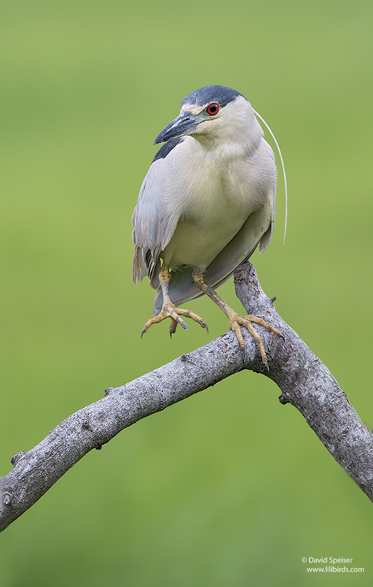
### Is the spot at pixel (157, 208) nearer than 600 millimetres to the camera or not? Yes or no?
no

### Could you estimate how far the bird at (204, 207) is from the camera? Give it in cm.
roughly 114.5 centimetres

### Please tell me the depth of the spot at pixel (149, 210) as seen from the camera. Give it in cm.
roughly 120.5 centimetres

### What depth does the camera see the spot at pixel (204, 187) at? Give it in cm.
roughly 113.0 centimetres

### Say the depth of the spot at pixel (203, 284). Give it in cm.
roughly 129.3 centimetres

